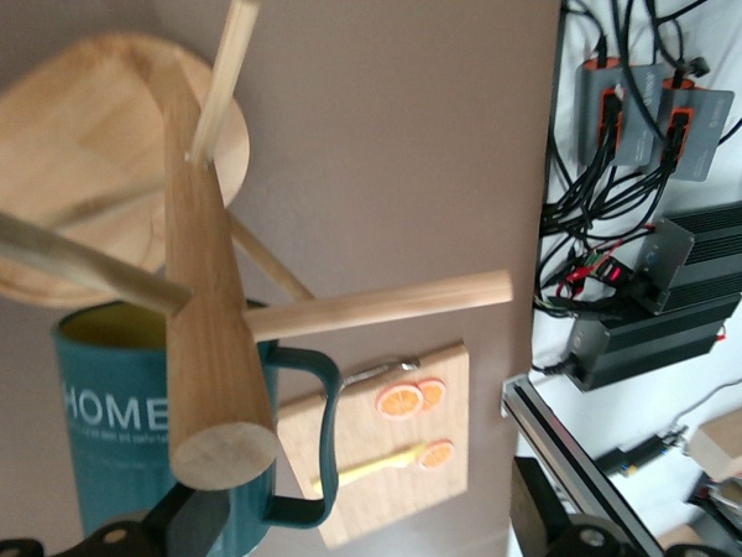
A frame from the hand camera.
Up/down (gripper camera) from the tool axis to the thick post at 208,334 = Up
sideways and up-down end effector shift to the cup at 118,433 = Left: 0.082 meters, up: 0.020 meters
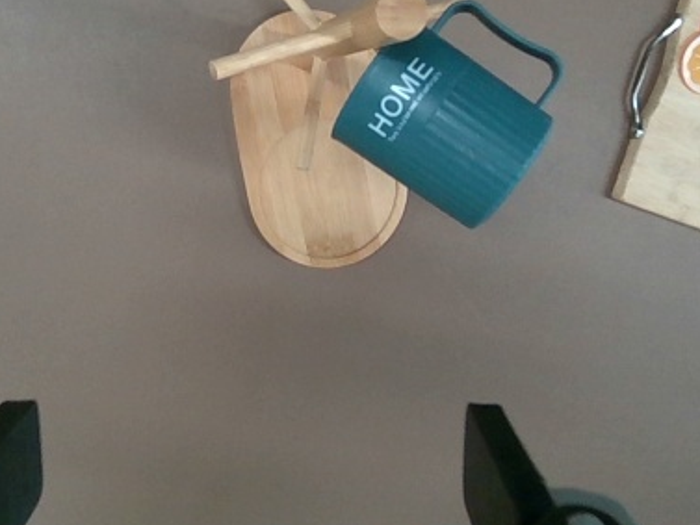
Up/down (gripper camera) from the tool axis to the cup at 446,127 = Up
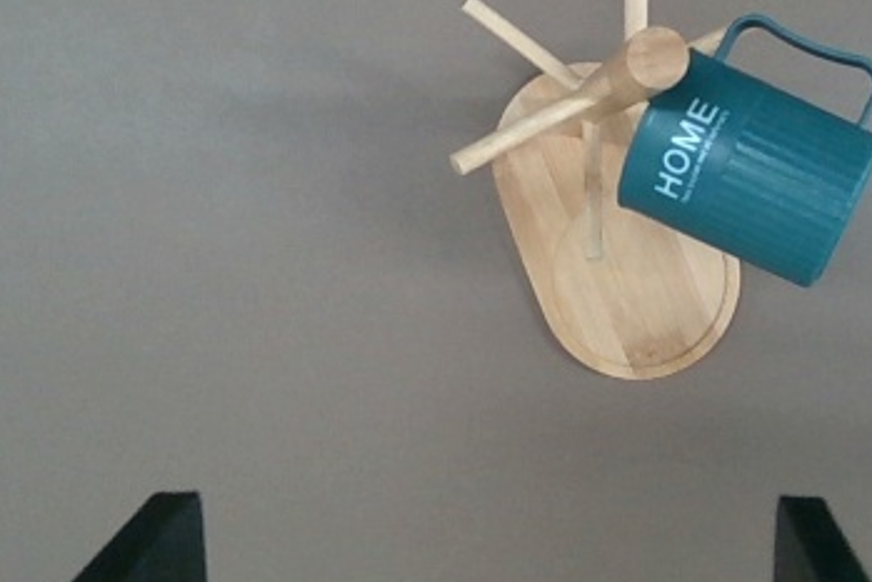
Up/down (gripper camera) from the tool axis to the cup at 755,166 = Up
